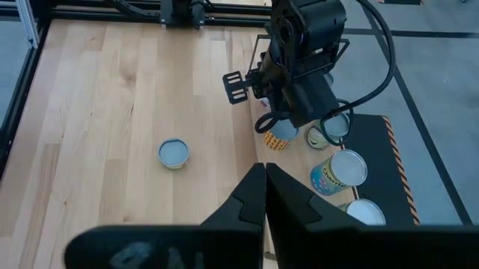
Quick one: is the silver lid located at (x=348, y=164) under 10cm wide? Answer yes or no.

Yes

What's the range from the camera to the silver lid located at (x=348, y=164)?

Approximately 43.6cm

